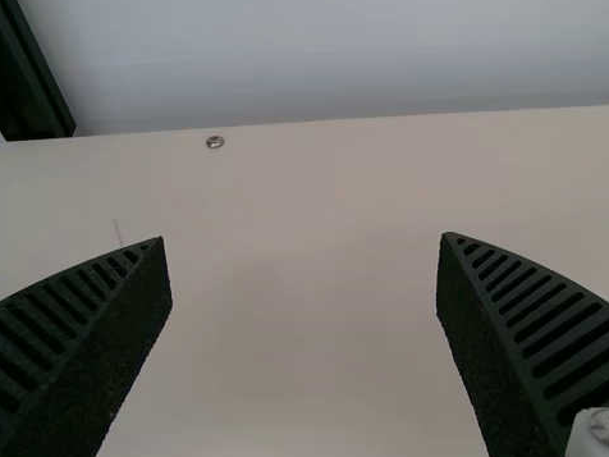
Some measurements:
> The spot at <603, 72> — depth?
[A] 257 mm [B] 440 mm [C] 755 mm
[B]
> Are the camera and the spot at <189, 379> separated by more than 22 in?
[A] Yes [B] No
[B]
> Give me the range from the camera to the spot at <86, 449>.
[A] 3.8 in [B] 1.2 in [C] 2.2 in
[A]
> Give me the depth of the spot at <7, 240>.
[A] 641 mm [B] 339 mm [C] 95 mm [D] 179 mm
[B]
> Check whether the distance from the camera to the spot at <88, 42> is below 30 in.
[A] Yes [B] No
[A]
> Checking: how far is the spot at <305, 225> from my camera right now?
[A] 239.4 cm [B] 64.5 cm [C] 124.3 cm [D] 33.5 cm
[D]
